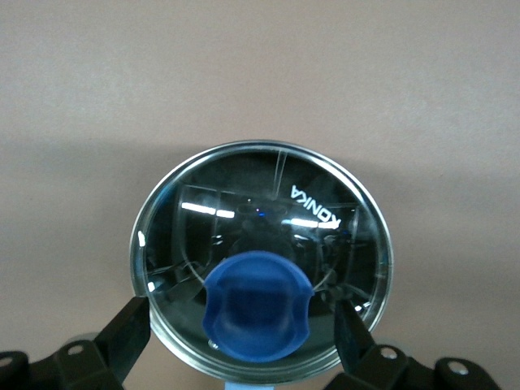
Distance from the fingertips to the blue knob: 0.9 cm.
